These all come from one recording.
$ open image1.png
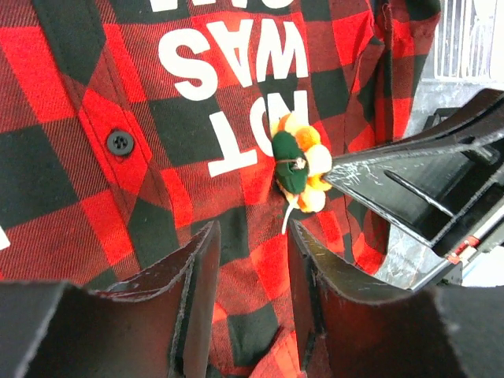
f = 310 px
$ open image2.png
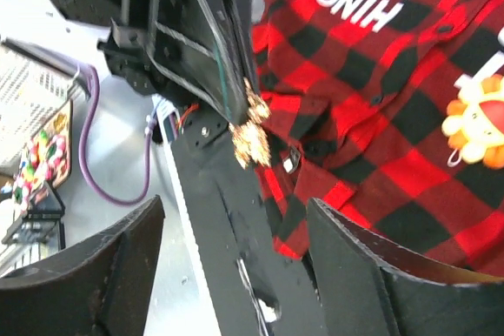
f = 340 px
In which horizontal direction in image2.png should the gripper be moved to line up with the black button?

right

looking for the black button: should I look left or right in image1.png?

left

